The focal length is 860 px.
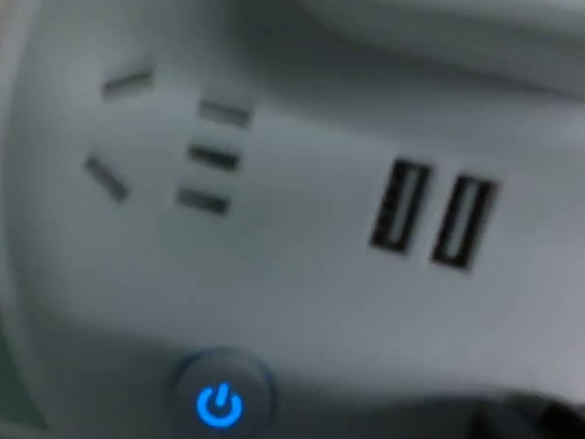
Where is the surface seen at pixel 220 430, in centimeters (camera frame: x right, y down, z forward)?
(-1.1, 3.1, 12.7)

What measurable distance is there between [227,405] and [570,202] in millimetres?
55

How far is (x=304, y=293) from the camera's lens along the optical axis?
12.4 cm

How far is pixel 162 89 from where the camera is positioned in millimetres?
120

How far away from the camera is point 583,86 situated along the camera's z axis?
4.51 inches

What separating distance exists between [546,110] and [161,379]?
6.6 cm

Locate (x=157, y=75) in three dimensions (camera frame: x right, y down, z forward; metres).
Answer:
(-0.019, -0.020, 0.120)

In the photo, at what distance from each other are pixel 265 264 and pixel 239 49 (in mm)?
30

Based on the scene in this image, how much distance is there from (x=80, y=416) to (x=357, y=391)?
0.140 feet

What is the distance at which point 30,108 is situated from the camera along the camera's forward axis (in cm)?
12.2

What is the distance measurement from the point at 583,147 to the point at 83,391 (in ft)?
0.262

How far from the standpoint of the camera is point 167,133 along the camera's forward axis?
0.398 ft

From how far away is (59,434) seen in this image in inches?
5.19

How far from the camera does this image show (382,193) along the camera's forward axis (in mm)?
121

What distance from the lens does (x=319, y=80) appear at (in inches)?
4.69

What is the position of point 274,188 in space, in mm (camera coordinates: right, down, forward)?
(-3, -4, 122)

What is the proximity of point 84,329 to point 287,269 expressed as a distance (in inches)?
1.27

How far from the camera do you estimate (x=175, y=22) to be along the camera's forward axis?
0.119 metres
